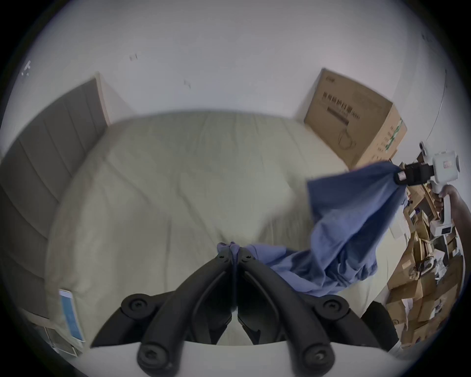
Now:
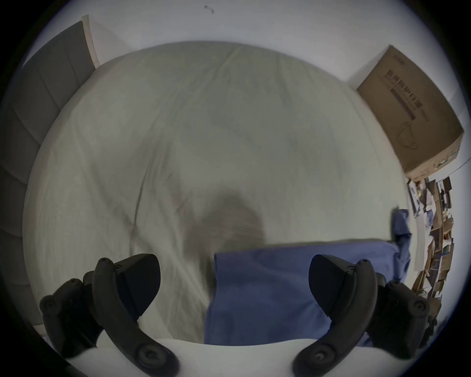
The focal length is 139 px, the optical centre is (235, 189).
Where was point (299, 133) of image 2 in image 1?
[242, 168]
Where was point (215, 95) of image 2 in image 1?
[201, 157]
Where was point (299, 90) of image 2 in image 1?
[246, 144]
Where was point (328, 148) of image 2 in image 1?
[259, 171]
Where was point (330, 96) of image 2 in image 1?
[269, 140]
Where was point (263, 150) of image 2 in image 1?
[224, 178]
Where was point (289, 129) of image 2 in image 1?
[236, 167]
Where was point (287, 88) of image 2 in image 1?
[238, 144]
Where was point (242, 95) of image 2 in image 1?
[213, 155]
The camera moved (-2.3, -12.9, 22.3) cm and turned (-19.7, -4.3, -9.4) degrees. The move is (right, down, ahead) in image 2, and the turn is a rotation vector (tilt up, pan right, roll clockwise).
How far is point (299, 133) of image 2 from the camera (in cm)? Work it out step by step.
Same point in image 1: (242, 168)
Lens distortion: too large to triangulate
Depth ≈ 20.4 cm
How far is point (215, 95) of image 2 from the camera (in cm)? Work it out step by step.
Same point in image 1: (201, 157)
Lens distortion: too large to triangulate
Depth ≈ 20.6 cm
